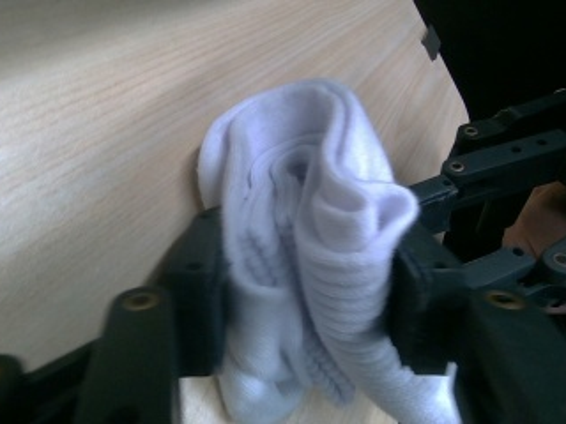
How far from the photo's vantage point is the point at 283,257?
0.299 feet

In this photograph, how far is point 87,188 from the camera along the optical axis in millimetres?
88

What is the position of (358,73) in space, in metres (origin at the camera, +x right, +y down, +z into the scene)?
(0.042, -0.078, 0.217)

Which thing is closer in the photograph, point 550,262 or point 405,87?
point 550,262

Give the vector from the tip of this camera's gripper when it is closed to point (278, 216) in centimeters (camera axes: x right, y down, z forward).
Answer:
(-0.5, -0.6, -1.8)

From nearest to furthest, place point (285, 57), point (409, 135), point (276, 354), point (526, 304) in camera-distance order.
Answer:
1. point (526, 304)
2. point (276, 354)
3. point (285, 57)
4. point (409, 135)

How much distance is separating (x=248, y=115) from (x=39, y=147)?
0.166 ft

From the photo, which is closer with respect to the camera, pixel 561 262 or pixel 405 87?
pixel 561 262

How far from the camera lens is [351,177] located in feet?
0.285

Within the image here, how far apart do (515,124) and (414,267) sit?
117 mm

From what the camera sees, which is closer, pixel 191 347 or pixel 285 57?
pixel 191 347

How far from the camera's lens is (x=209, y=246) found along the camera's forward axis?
0.080 metres

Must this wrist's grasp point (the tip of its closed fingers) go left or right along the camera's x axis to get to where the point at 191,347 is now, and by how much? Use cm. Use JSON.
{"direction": "left", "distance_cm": 2.1}

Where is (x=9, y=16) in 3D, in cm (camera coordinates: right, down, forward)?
(-6.3, -4.5, 8.5)

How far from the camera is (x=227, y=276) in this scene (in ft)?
0.271

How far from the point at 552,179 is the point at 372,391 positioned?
0.119 metres

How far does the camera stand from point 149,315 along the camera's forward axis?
0.062m

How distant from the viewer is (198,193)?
9.9cm

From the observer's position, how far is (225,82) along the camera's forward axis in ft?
0.439

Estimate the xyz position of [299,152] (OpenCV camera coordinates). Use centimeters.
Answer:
(0.4, -1.6, 10.3)

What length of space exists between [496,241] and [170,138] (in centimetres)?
15.1

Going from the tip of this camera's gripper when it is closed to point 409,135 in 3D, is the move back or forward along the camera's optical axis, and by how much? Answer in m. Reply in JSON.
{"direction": "forward", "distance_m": 0.138}

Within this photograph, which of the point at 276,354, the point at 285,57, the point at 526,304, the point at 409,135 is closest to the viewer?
the point at 526,304

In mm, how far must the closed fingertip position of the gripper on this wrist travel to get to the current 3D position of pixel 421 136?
189

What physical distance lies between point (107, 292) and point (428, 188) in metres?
0.106

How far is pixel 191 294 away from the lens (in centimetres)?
7.0

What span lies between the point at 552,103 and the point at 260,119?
13.2 cm
